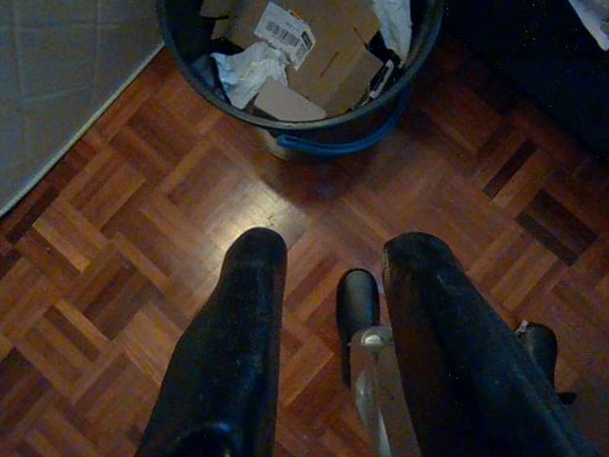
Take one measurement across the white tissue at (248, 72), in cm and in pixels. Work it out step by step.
Physical size ≈ 9.1 cm
Opposite edges: (223, 82), (287, 59)
Size in the image = √((287 − 223)² + (82 − 59)²) = 68 px
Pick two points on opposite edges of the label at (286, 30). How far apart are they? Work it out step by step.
Physical size ≈ 4.5 cm
Opposite edges: (274, 46), (297, 18)
Size in the image = √((297 − 274)² + (46 − 18)²) = 36 px
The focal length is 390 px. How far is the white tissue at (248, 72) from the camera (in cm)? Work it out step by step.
Distance from the camera = focal length × physical size / size in the image = 390 × 9.1 / 68 = 52.2 cm
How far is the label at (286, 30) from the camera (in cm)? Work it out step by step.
Distance from the camera = focal length × physical size / size in the image = 390 × 4.5 / 36 = 48.8 cm
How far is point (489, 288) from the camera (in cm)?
62.3
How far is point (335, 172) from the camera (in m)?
0.63
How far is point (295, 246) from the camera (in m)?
0.63
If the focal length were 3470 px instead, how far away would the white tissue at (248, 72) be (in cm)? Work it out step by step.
Distance from the camera = focal length × physical size / size in the image = 3470 × 9.1 / 68 = 464.4 cm
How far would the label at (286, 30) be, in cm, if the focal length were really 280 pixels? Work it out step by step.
Distance from the camera = focal length × physical size / size in the image = 280 × 4.5 / 36 = 35.0 cm
